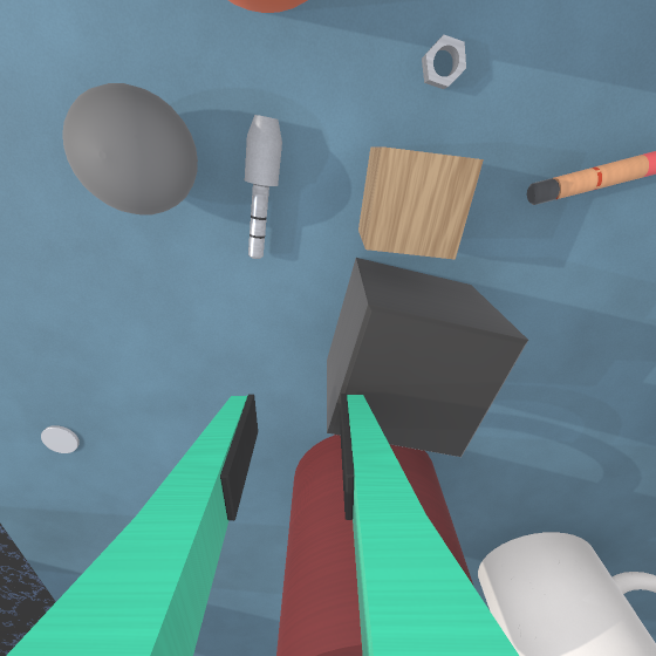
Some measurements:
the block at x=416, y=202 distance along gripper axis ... 2.2cm
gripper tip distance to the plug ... 8.8cm
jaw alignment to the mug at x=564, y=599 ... right: 15.4cm, then down: 16.1cm
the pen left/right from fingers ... right: 11.2cm
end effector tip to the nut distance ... 13.4cm
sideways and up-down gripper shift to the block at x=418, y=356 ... right: 4.1cm, then up: 2.1cm
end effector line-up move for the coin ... left: 14.5cm, then down: 6.5cm
